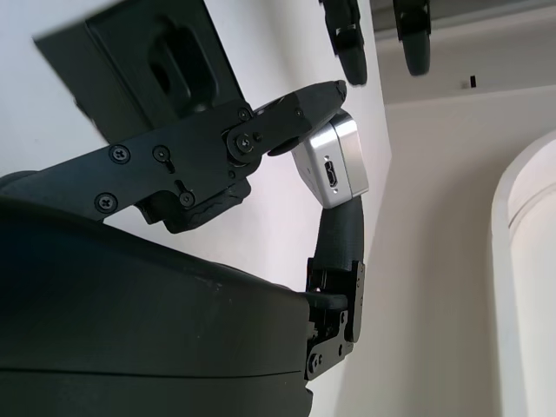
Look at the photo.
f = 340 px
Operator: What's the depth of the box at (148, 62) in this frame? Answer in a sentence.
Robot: The box at (148, 62) sits 176 millimeters from the camera.
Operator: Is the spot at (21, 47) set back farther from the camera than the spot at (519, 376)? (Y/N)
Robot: N
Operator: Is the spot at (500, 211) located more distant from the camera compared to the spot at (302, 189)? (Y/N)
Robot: Y
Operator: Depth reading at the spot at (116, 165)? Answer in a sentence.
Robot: From the look of it, the spot at (116, 165) is 72 millimeters from the camera.
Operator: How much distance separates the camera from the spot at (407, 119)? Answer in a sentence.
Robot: The photo places the spot at (407, 119) at a depth of 1126 millimeters.
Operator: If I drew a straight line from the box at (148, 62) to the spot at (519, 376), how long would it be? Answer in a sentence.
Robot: A straight line from the box at (148, 62) to the spot at (519, 376) would be 581 millimeters long.
